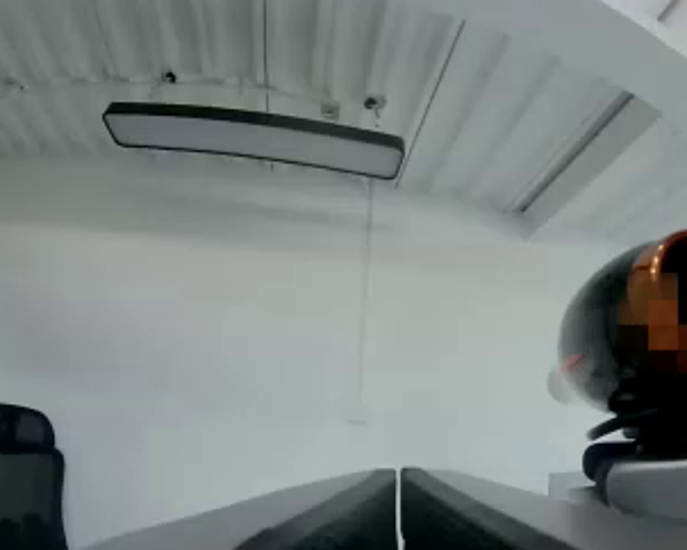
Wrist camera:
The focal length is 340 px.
Distance to the spot at pixel x=492, y=310 exceeds distance to the spot at pixel x=92, y=396 by how much (feet)? Leave out the unit.
1

What's the depth to the spot at pixel x=431, y=357 (feet)? Leave out the unit.
5

Need depth of the spot at pixel x=649, y=171 from the camera. Measure in feet. Leave out the unit.
4

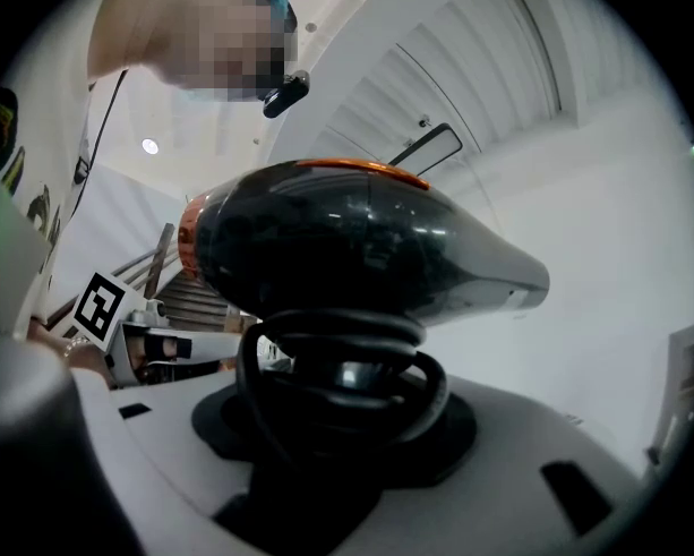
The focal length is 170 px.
Distance to the spot at pixel x=461, y=194 exceeds distance to the spot at pixel x=497, y=335 by how much (feet)? Leave out the unit.
1

What's the depth to the spot at pixel x=316, y=134 (feet)? Leave out the unit.
3

Need depth of the spot at pixel x=417, y=131 from the camera. Measure in feet. Leave out the unit.
3

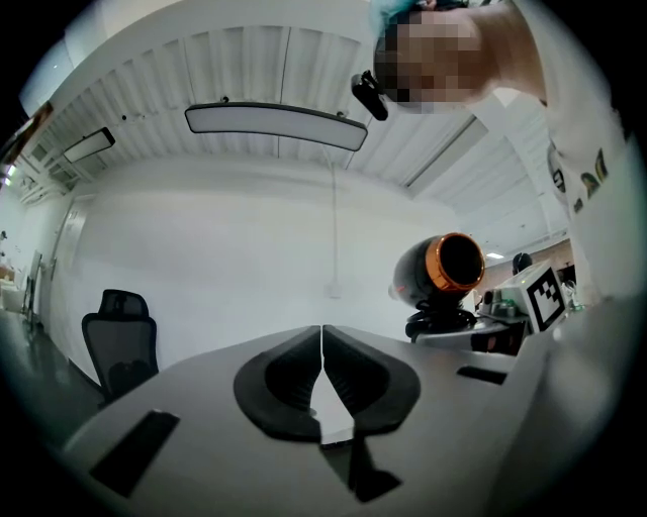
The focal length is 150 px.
Distance to the spot at pixel x=358, y=227 exceeds distance to the spot at pixel x=243, y=247 by how much (feet)? Leave out the unit.
1

What's the depth to the spot at pixel x=247, y=283 (feet)? Leave out the unit.
3

Need depth of the spot at pixel x=361, y=254 from the camera. Measure in feet. Leave out the unit.
4

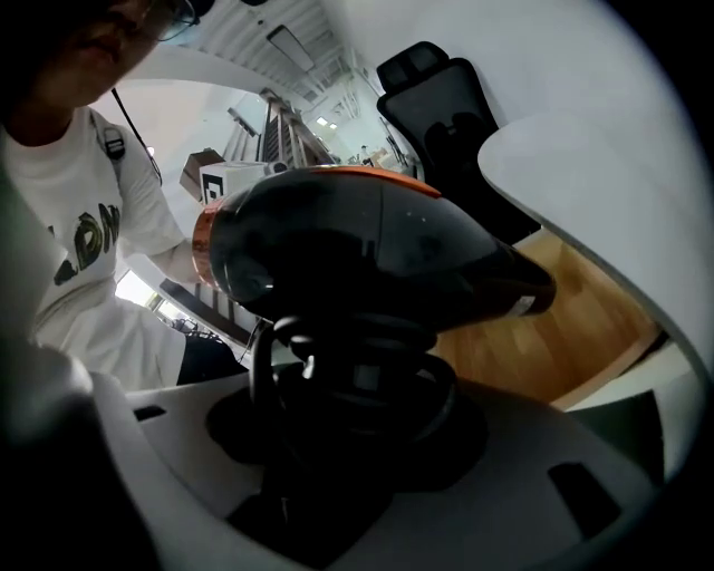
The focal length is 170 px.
What's the depth to the spot at pixel x=304, y=156 (feet)? Leave out the unit.
6

